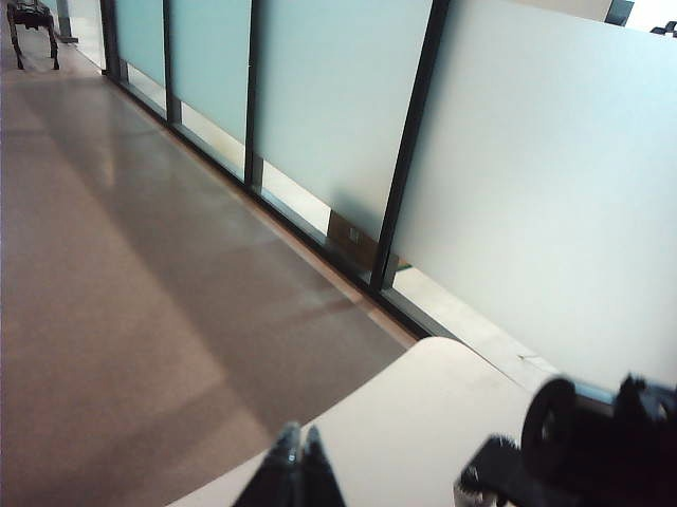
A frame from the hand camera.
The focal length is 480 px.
Operator: Which one is closer to the lens, the point at x=42, y=477 or the point at x=293, y=110, in this image? Reply in plain English.
Robot: That's the point at x=42, y=477.
Operator: Which one is closer to the lens, the point at x=460, y=397 or the point at x=119, y=166, in this image? Reply in plain English.
Robot: That's the point at x=460, y=397.
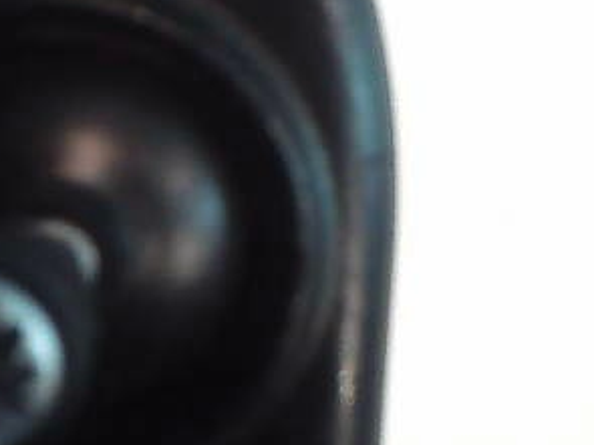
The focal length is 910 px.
Operator: Which one is closer to the lens, the point at x=548, y=439 or the point at x=45, y=375, in this image? Reply in plain English.
Robot: That's the point at x=45, y=375.
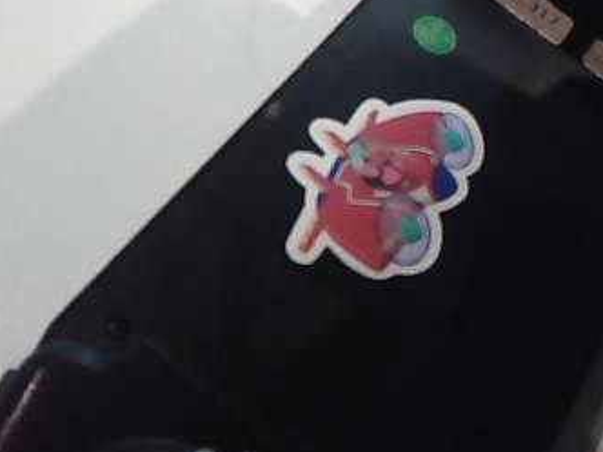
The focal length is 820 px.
Operator: Which one is closer to the lens, the point at x=591, y=442 or the point at x=318, y=343, in this image? Reply in plain English.
Robot: That's the point at x=318, y=343.
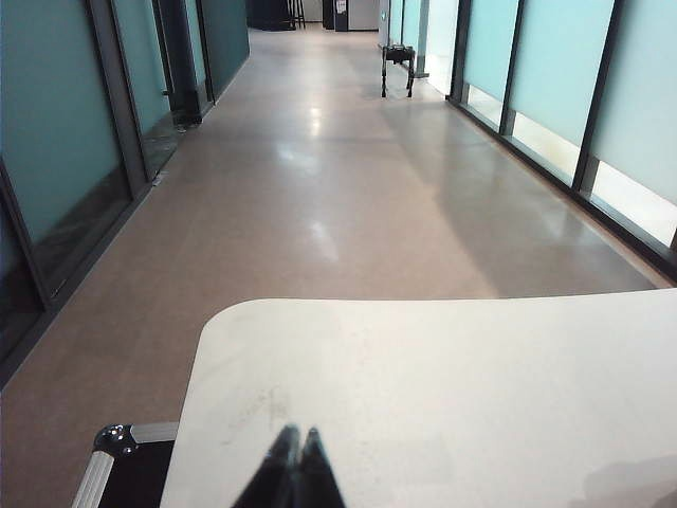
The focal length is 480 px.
Operator: Which one is closer to the lens, the point at x=258, y=350 or the point at x=175, y=37, in this image? Reply in plain English.
Robot: That's the point at x=258, y=350.
